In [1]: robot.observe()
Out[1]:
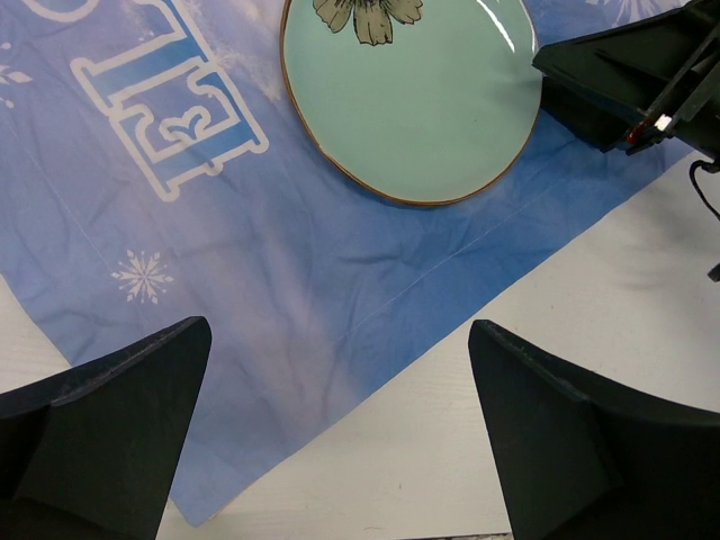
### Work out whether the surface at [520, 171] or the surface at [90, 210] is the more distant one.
The surface at [520, 171]

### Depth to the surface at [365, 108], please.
306 millimeters

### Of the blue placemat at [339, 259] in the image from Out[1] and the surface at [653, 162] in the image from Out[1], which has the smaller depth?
The blue placemat at [339, 259] in the image from Out[1]

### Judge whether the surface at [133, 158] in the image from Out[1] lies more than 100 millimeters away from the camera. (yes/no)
Yes

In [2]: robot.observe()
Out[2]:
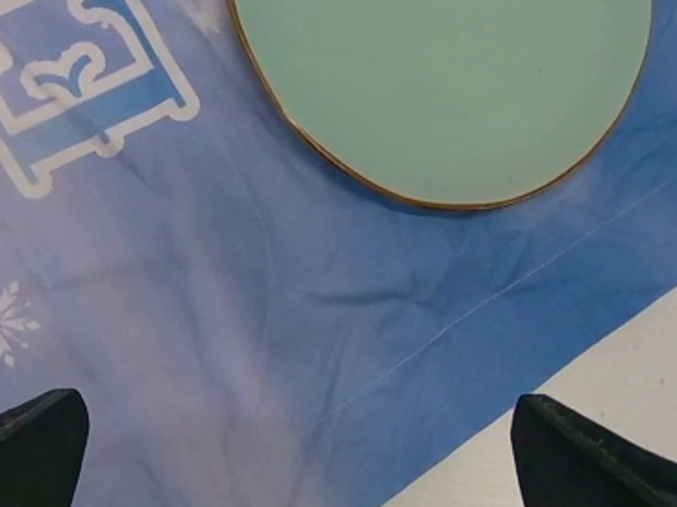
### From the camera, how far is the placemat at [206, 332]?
293 millimeters

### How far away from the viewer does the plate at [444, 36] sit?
329 millimeters

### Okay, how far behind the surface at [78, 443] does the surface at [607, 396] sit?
211 millimeters

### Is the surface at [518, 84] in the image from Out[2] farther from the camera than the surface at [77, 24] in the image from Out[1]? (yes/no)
Yes

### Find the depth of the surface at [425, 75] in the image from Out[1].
320 millimeters

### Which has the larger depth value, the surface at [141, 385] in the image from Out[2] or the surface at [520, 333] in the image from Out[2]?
The surface at [520, 333] in the image from Out[2]

